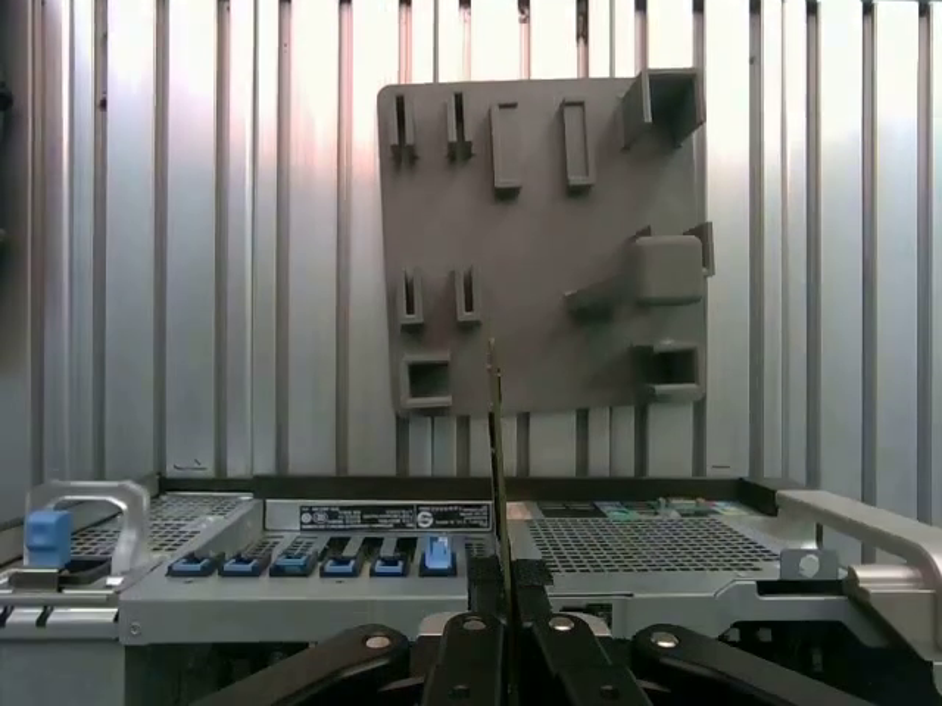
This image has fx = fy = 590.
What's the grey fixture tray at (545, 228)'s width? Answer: Approximately 20.0 cm
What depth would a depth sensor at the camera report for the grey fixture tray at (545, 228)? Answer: Approximately 38.0 cm
